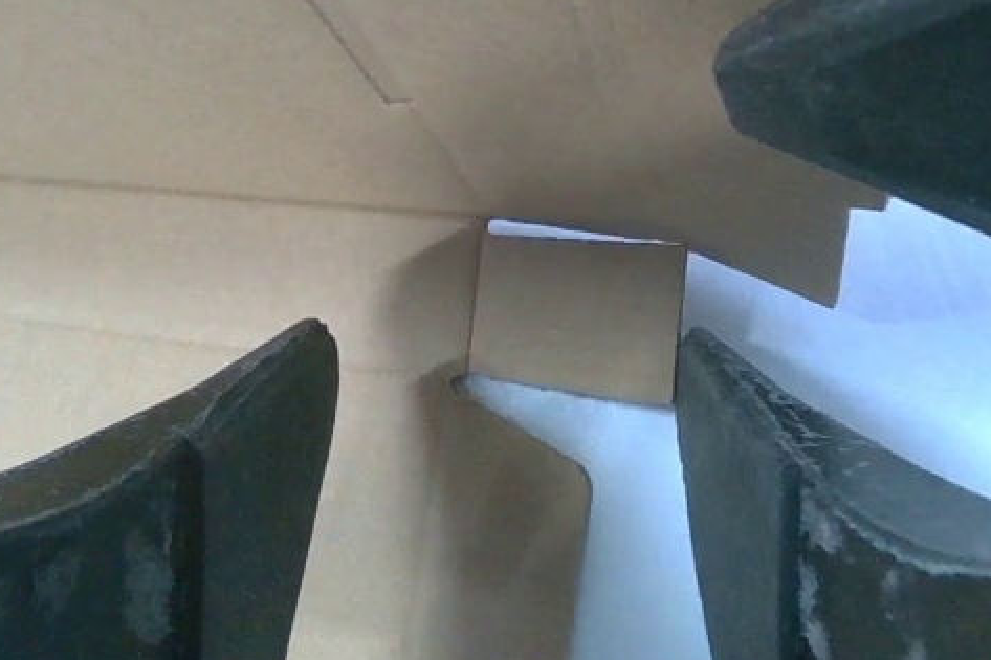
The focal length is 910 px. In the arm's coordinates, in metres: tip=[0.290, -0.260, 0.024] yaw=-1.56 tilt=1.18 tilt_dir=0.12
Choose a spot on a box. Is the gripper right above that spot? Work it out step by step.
Box: pixel (577, 319)
Going straight down, the gripper lands at: (522, 356)
Error right in the picture ≈ 0.010 m
Error up in the picture ≈ 0.006 m
Picture right, in the arm's axes = (cos(yaw), sin(yaw)) = (cos(-1.56), sin(-1.56)) = (0.011, -1.000)
Picture up, in the arm's axes = (-sin(yaw), cos(yaw)) = (1.000, 0.011)
Move = error right · picture right + error up · picture up = 0.010 · (0.011, -1.000) + 0.006 · (1.000, 0.011) = (0.006, -0.010) m
Target = tip + move = (0.290, -0.260) + (0.006, -0.010) = (0.296, -0.270) m
Distance to move = √(0.006² + (-0.010)²) = 0.012 m
Lined up (within 0.02 m)? 0.012 < 0.02, so yes
